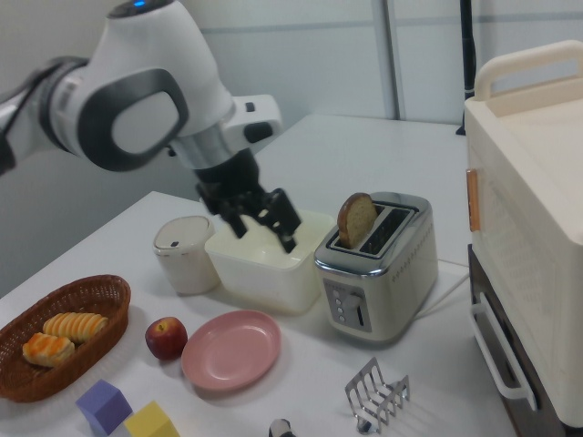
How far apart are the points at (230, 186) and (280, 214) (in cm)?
6.9
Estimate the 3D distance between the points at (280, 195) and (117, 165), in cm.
20.2
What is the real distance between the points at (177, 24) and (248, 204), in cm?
23.8
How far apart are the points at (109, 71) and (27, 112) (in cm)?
12.4
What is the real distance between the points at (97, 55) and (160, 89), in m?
0.071
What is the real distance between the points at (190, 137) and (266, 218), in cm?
15.2
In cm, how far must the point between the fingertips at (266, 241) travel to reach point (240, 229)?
4.6
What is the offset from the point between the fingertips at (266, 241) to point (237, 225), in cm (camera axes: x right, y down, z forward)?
-4.2, -2.3, 1.3
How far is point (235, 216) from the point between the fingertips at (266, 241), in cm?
5.7
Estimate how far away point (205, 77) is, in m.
0.574
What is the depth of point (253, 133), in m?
0.621
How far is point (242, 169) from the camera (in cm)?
65.3
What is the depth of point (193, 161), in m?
0.627
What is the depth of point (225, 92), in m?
0.612
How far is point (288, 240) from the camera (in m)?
0.714
